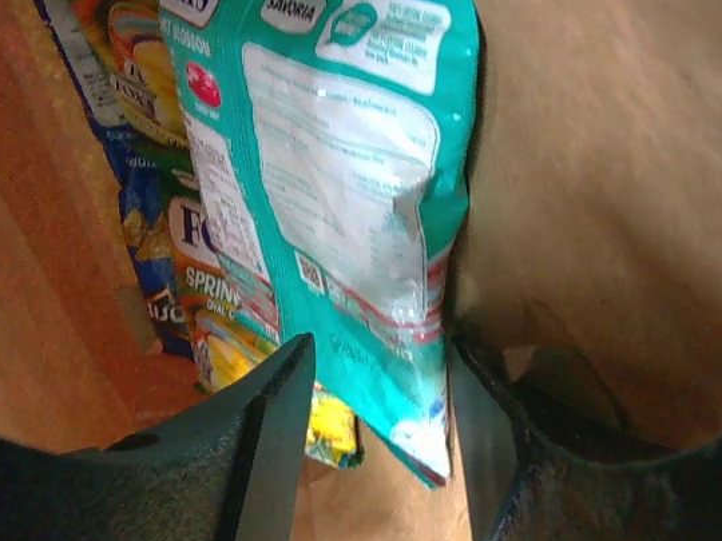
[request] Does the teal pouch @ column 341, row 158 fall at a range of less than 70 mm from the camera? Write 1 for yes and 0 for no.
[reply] 0
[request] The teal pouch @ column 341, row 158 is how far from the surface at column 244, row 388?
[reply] Approximately 54 mm.
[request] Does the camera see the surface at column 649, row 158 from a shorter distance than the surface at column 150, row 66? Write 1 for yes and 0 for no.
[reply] 1
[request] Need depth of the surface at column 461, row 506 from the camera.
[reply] Roughly 174 mm.
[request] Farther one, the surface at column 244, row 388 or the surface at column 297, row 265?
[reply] The surface at column 297, row 265 is further.
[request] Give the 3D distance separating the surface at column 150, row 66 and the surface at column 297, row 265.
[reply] I get 111 mm.
